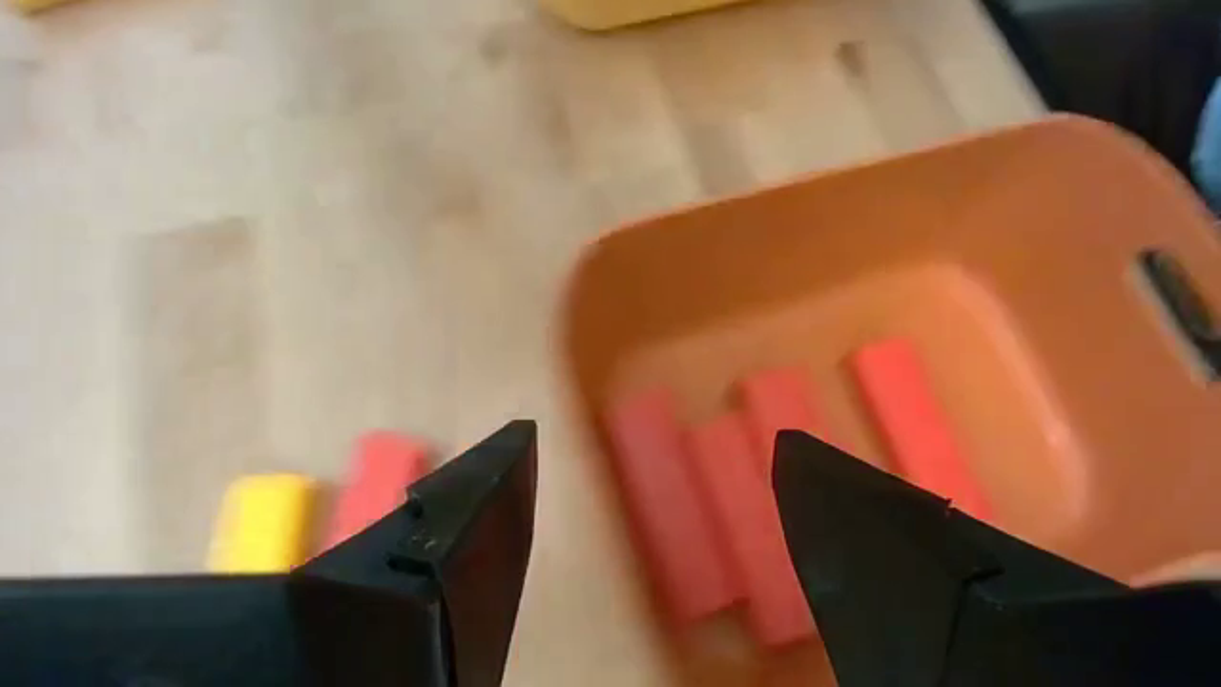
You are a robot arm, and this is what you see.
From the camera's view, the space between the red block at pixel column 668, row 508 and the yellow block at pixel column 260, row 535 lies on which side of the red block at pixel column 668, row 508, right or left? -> left
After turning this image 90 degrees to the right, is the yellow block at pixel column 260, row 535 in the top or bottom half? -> top
